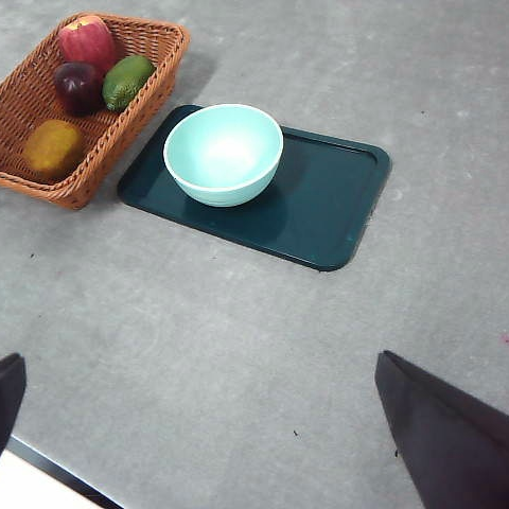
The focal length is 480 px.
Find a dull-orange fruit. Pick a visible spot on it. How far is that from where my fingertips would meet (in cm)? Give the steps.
Where the fingertips would meet: at (204, 367), depth ≈ 12.3 cm
Dull-orange fruit: at (52, 146), depth ≈ 52.2 cm
Forward = object depth - fingertip depth = 52.2 - 12.3 = 39.9 cm
Right of the fingertips ≈ -16.2 cm
Down from the fingertips ≈ -14.6 cm
Total distance = √(forward² + right² + down²) = √(39.9² + (-16.2)² + (-14.6)²) = 45.5 cm
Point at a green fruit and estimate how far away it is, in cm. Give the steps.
Pixel: (126, 81)
Edges: (106, 103), (144, 56)
Size in the image = √((144 - 106)² + (103 - 56)²) = 60 px
True size ≈ 7.2 cm
Depth = focal length · true size / size in the image = 480 · 7.2 / 60 = 57.6 cm
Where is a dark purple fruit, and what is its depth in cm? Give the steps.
Pixel: (77, 86)
Edges: (56, 89), (101, 88)
Size in the image = √((101 - 56)² + (89 - 88)²) = 45 px
True size ≈ 5.3 cm
Depth = focal length · true size / size in the image = 480 · 5.3 / 45 = 56.5 cm
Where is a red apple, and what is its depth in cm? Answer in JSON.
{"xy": [88, 44], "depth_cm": 59.0}
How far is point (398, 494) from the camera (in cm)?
34.2
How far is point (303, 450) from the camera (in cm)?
36.8
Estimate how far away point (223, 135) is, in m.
0.519
